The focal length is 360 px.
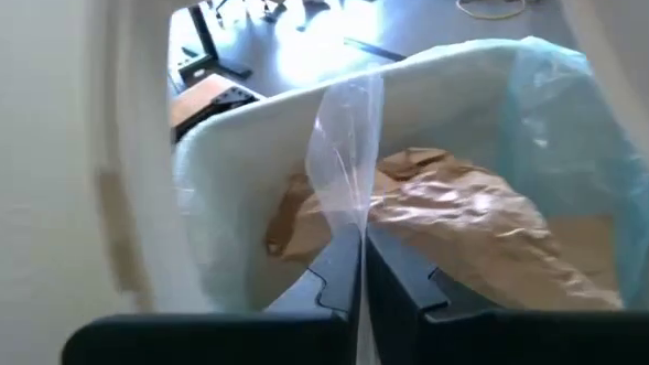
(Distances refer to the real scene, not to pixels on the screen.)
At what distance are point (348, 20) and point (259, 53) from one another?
0.730 metres

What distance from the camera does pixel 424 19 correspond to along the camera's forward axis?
2516 millimetres

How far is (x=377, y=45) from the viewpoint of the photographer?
2359 mm

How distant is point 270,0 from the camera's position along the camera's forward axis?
2810mm

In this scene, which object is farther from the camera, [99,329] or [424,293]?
[424,293]

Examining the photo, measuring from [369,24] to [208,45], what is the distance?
1.136 meters

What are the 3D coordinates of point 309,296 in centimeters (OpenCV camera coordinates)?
(-0.3, 2.0, 6.3)

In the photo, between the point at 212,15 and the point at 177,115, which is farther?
the point at 212,15

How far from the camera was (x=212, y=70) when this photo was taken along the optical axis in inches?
92.13

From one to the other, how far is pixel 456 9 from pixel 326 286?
9.682ft

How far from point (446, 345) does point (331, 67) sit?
2.325 metres

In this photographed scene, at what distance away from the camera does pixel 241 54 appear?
8.175 ft

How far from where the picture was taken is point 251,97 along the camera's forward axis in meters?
0.679

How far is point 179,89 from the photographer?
7.207ft

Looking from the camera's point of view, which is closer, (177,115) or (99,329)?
(99,329)

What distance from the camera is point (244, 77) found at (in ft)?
7.390

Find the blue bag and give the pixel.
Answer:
(568, 136)

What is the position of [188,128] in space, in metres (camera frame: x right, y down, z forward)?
(-0.248, -0.099, 0.657)
